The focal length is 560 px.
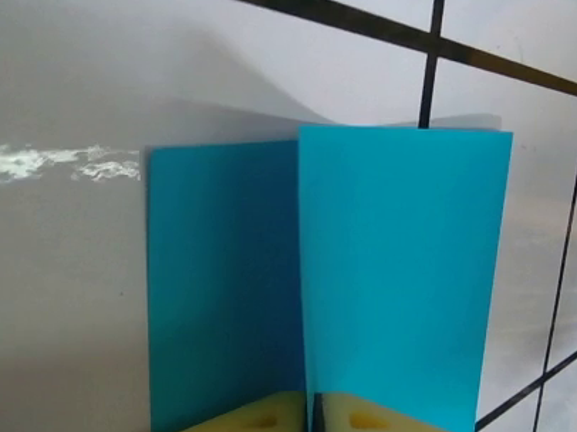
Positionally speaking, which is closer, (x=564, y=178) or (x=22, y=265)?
(x=22, y=265)

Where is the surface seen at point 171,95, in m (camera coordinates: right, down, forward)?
(-0.015, -0.015, 0.071)

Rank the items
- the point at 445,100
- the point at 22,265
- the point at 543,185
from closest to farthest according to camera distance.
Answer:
1. the point at 22,265
2. the point at 445,100
3. the point at 543,185

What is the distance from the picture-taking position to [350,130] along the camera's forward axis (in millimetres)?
95

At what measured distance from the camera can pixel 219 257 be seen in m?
0.08

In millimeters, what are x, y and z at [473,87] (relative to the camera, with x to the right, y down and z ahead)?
(42, -29, 125)

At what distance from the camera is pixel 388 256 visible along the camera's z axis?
0.360ft

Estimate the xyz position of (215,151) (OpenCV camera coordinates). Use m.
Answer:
(-0.010, -0.009, 0.077)

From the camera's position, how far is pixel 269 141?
0.08m

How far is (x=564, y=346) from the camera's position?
20.9 centimetres

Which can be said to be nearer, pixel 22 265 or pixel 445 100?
pixel 22 265

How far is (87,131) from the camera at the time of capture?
0.06m

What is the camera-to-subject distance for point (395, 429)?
75 mm

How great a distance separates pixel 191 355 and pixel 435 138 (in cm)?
6.5

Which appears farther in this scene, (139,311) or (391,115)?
(391,115)

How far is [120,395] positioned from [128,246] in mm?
20

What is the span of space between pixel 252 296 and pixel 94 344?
25 mm

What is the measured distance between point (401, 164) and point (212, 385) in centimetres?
5.4

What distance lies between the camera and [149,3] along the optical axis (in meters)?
0.07

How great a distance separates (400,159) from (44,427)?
7.3 cm

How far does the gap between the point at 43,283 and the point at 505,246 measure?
12.4 centimetres

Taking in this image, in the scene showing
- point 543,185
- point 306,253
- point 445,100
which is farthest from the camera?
point 543,185

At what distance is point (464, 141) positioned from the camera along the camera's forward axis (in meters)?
0.12
